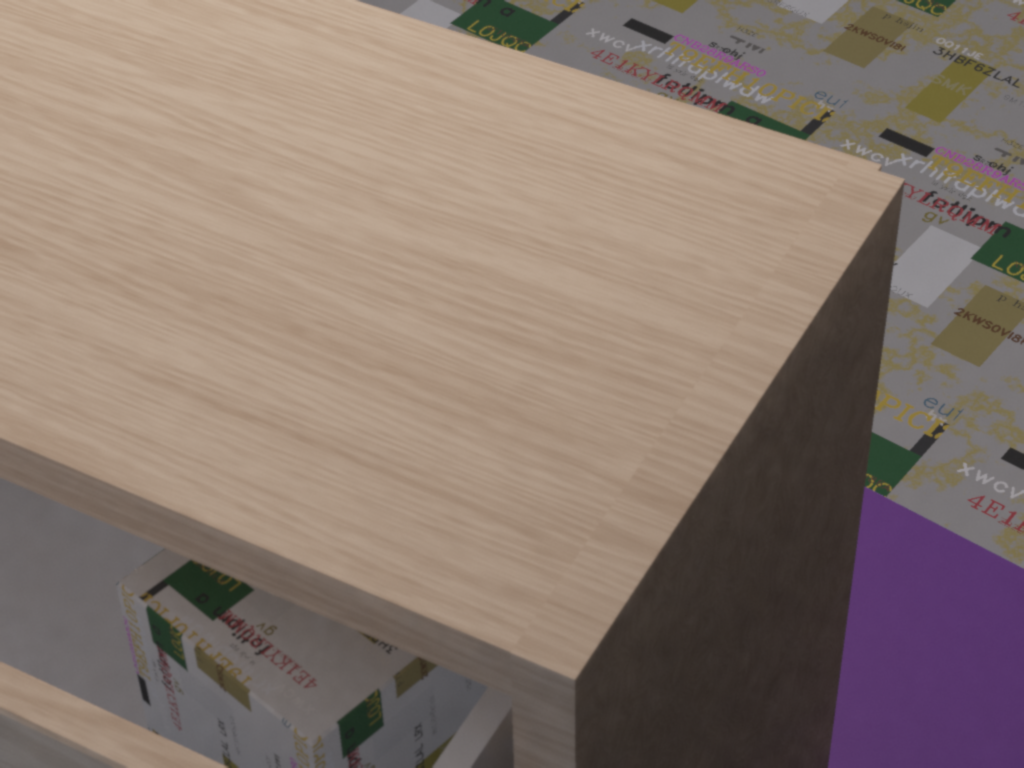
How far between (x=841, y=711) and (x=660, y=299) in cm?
37.5

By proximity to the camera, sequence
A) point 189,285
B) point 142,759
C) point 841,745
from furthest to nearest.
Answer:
point 841,745 > point 189,285 > point 142,759

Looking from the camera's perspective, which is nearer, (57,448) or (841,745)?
(57,448)

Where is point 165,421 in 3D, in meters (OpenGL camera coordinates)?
(-0.085, -0.009, -0.555)

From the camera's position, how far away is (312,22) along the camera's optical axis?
67.2 cm

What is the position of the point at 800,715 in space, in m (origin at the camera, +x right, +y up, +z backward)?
(0.093, -0.107, -0.730)

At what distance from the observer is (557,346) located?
0.571m

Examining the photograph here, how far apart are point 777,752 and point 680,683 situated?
150mm

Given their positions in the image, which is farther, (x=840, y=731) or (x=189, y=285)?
(x=840, y=731)

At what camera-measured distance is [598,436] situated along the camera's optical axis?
54.9cm

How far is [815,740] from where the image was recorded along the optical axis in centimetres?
76.7

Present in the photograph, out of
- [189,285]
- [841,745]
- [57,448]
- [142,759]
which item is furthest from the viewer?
[841,745]

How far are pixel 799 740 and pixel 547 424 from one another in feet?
0.771

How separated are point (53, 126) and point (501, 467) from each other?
185 mm

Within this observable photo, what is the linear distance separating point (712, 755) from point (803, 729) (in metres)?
0.112

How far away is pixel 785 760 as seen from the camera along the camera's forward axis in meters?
0.733

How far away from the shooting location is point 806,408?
0.601 m

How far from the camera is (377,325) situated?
57.8 cm

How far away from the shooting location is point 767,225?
603 mm

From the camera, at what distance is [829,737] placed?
78.8cm

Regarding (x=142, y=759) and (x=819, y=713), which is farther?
(x=819, y=713)

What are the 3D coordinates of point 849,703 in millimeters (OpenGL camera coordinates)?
(137, -129, -914)

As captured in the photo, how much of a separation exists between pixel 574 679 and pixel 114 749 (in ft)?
0.345
